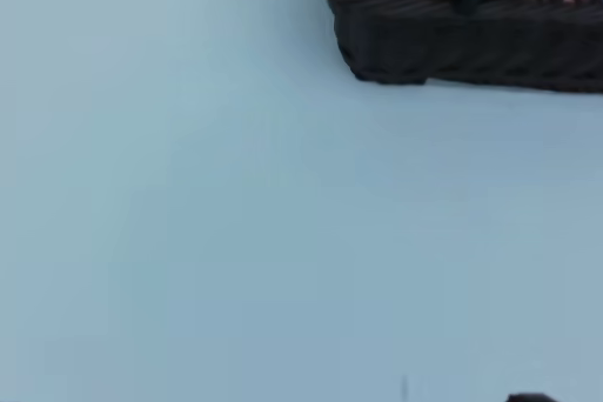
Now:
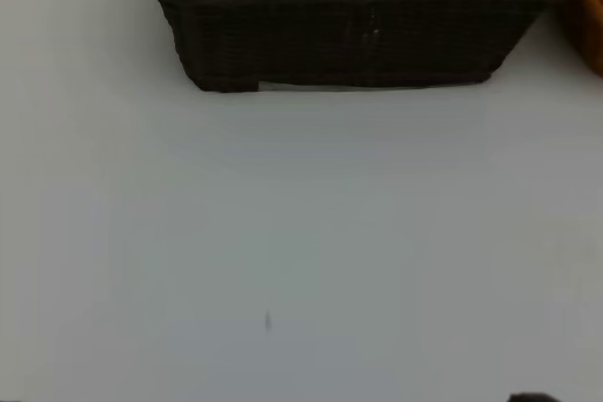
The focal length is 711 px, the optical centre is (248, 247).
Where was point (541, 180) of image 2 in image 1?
out of view
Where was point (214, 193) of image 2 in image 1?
[362, 218]
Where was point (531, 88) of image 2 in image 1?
out of view
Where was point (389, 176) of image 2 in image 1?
[571, 214]
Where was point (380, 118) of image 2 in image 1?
[570, 130]
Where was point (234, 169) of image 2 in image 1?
[387, 188]
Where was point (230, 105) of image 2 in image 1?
[390, 99]
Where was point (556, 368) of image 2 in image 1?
out of view
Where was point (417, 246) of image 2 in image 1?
[594, 312]
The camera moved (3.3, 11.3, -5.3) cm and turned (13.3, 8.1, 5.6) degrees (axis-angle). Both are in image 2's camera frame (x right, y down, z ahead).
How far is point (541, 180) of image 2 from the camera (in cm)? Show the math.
In image 1: out of view, so can't triangulate
Estimated depth ~ 49.0 cm
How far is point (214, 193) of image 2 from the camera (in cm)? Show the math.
In image 1: (362, 218)
Lens distortion: small
Without the rotation = (362, 218) rotated by (-13.3, -8.1, -5.6) degrees = (266, 378)
Shift in y = 378 - 193 = 185 px
Pixels from centre = 378 - 247 = 131 px
Depth = (focal length * move down - pixels from centre * move ahead) / shift = (711 * 11.3 - 131 * (-5.3)) / 185 = (8034.3 - (-694.3)) / 185 = 8728.6 / 185 = 47.2 cm
